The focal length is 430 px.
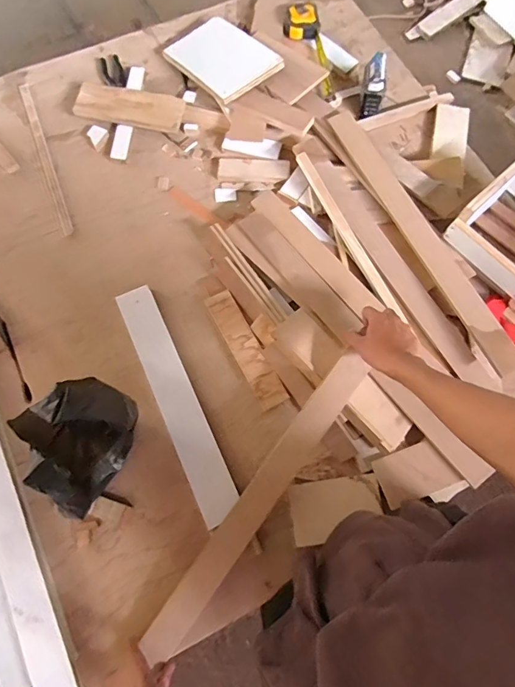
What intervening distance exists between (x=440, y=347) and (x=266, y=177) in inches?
18.93

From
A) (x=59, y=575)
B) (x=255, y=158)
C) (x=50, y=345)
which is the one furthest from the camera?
(x=255, y=158)

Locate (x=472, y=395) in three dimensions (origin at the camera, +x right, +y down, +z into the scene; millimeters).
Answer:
(236, 57, 470)

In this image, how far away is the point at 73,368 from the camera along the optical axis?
781 mm

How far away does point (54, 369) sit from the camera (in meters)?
0.781

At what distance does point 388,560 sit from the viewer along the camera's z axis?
460mm

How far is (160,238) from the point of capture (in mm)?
852

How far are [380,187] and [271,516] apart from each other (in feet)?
2.059

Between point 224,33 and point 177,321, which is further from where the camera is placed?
point 224,33

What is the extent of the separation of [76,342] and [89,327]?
3.6 centimetres

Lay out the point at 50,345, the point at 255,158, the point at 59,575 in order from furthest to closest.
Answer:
1. the point at 255,158
2. the point at 50,345
3. the point at 59,575

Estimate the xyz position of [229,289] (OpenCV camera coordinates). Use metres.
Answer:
(-0.053, -0.102, 0.811)

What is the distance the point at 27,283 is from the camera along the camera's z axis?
833mm

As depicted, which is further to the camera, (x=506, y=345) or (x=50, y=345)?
(x=50, y=345)

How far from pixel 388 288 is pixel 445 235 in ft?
0.459

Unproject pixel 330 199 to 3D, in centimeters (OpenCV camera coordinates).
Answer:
(13.9, -27.1, 81.4)

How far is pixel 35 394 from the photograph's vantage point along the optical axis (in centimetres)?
76.3

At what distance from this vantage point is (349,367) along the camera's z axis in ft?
2.256

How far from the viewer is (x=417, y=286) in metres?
0.782

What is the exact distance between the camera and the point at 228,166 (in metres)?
0.898

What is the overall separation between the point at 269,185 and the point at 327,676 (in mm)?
807

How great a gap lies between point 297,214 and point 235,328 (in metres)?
0.272

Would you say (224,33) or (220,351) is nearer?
(220,351)
